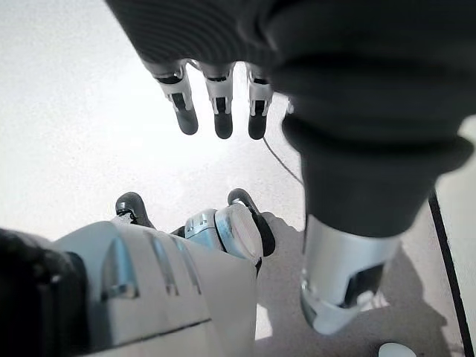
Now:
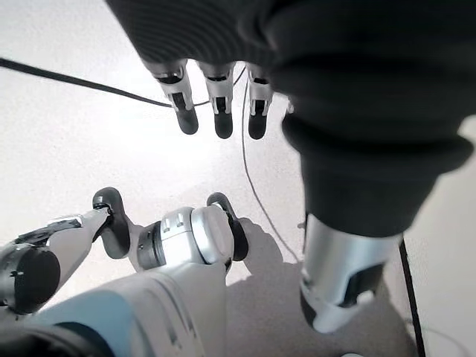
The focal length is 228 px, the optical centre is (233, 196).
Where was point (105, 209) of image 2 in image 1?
[128, 215]
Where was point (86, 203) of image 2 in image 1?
[109, 210]
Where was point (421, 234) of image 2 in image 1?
[459, 214]
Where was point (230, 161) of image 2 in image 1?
[247, 155]
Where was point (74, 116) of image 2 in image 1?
[89, 124]
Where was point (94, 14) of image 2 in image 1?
[97, 18]
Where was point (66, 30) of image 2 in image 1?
[72, 39]
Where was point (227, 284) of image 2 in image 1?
[258, 282]
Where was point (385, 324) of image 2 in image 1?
[426, 311]
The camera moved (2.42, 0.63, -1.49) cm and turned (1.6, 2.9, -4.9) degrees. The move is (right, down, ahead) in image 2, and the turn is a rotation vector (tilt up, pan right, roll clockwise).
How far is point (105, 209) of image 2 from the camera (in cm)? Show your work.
In image 1: (128, 215)
Lens distortion: small
Corrected for the turn = (128, 215) rotated by (-1.6, -2.9, 4.9) degrees = (112, 212)
Disparity in x = 112 - 105 = 7 px, too small to triangulate
Depth by eye ~ 60.1 cm
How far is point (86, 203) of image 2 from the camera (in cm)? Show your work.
In image 1: (109, 210)
Lens distortion: small
Corrected for the turn = (109, 210) rotated by (-1.6, -2.9, 4.9) degrees = (92, 205)
Disparity in x = 92 - 86 = 6 px, too small to triangulate
Depth by eye ~ 65.5 cm
